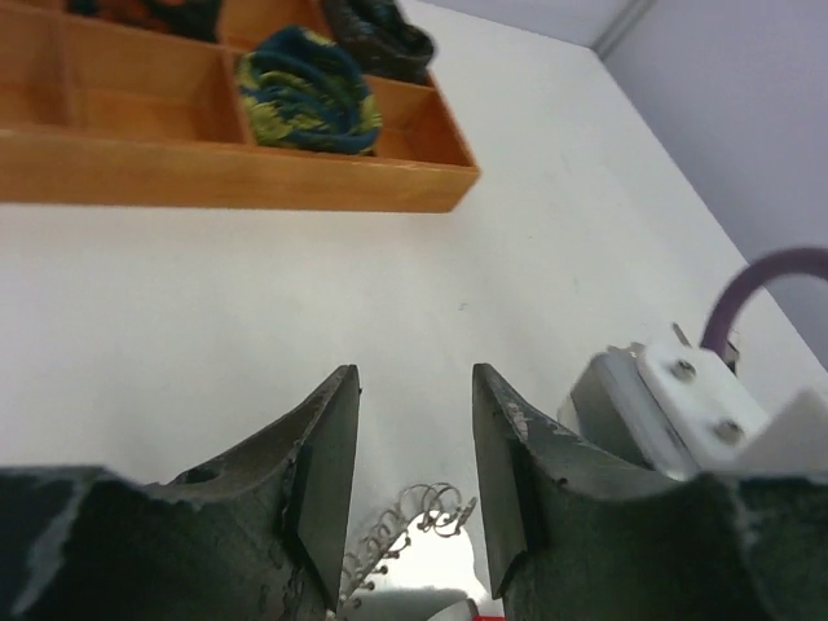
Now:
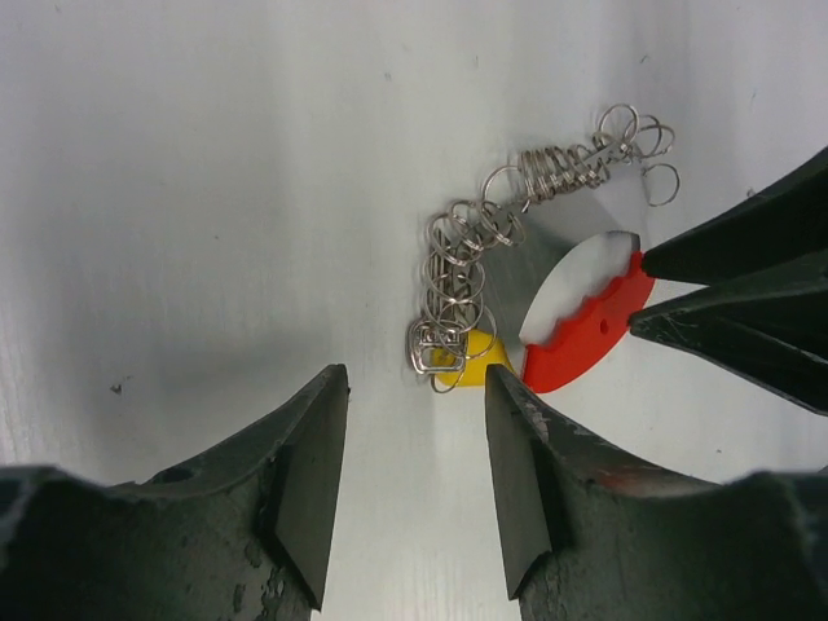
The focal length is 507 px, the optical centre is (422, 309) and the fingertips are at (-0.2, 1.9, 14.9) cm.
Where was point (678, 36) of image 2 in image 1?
[484, 281]
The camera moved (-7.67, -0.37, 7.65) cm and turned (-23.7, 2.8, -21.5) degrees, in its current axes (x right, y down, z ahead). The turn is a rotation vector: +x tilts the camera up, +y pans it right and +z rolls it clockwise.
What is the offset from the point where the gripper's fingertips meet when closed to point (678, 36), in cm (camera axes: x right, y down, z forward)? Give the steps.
Match in image 1: (484, 281)
Lens distortion: small
Corrected for the turn = (484, 281) rotated by (23.7, -2.8, 21.5) degrees = (513, 83)
Disparity in x = 513 - 678 = -165 px
Pixels from centre = 513 - 422 = 91 px
Depth = (focal length × move right - pixels from centre × move ahead) / disparity = (507 × (-7.67) - 91 × 7.65) / (-165) = (-3888.69 - 696.15) / (-165) = -4584.84 / (-165) = 27.8 cm
Right of the camera ≈ 14.3 cm
Down from the camera ≈ -15.2 cm
Offset = (right, down, depth) - fingertips = (14.3, -15.2, 27.8) - (-0.2, 1.9, 14.9) = (14.5, -17.1, 12.9) cm
Would closing now pinch that exact spot? no
